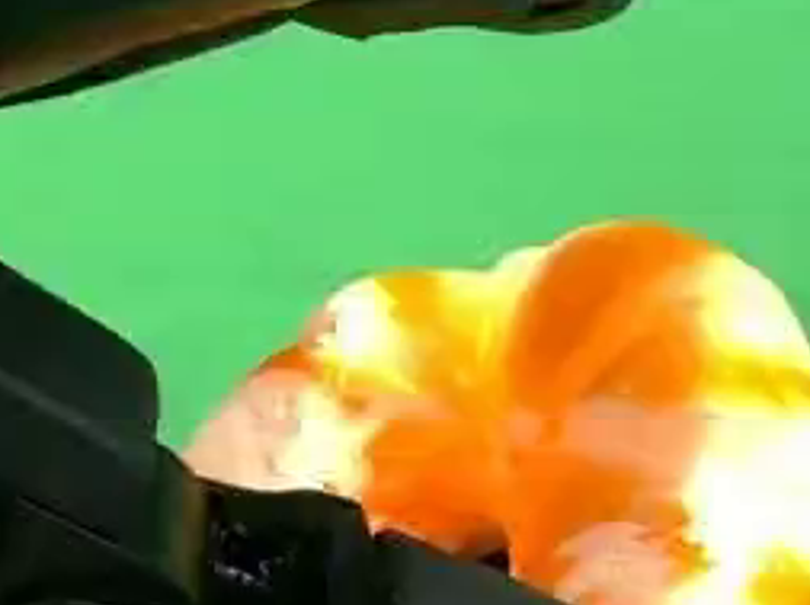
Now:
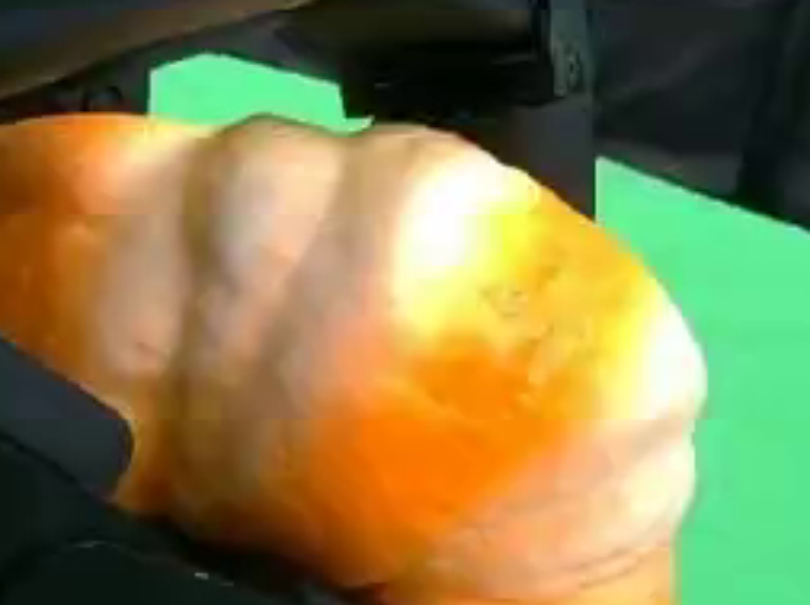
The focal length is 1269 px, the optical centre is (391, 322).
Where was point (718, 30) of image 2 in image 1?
out of view
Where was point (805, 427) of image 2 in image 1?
out of view
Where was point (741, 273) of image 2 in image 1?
out of view
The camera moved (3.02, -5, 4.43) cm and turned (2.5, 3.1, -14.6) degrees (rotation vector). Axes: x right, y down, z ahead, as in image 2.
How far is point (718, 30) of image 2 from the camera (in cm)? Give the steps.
In image 1: out of view, so can't triangulate
Depth by eye: about 85.6 cm
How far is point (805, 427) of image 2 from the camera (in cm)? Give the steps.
In image 1: out of view, so can't triangulate
Depth by eye: about 32.8 cm
